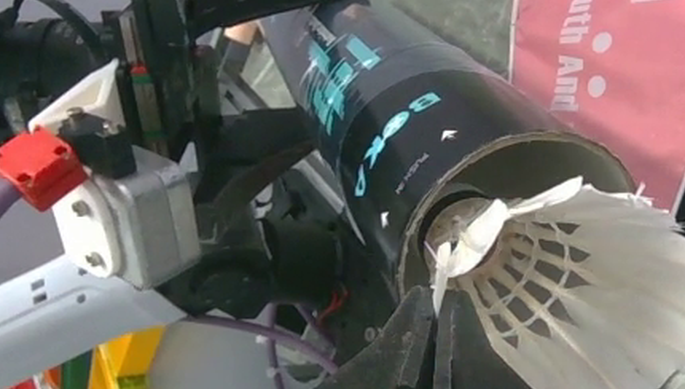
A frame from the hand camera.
[INFO] point (201, 278) depth value: 0.45 meters
[INFO] lens-to-point (477, 34) distance: 0.47 meters
[INFO] farther of point (555, 40) and point (187, 211): Point (555, 40)
